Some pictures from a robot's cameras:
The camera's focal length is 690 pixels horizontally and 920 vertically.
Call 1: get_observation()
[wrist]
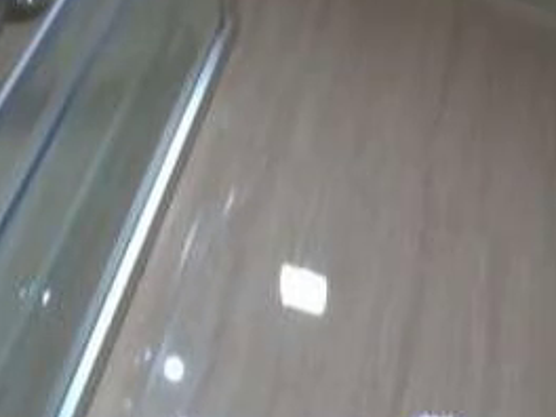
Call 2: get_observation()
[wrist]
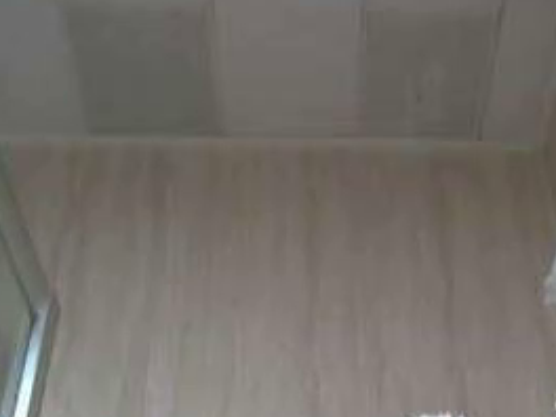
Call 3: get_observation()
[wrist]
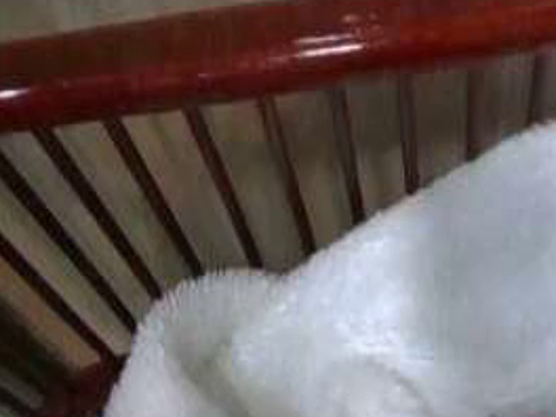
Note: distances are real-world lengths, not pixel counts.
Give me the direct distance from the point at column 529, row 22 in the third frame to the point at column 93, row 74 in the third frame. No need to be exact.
0.1 meters
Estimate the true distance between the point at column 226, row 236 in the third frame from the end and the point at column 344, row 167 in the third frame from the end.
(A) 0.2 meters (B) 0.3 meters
B
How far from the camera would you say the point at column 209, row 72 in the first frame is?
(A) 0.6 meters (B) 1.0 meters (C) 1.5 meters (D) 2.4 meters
C
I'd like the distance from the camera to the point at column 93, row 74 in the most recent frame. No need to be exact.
0.2 meters
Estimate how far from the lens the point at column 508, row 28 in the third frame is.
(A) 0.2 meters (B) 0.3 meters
A
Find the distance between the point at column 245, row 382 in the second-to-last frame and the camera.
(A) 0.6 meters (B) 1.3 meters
B
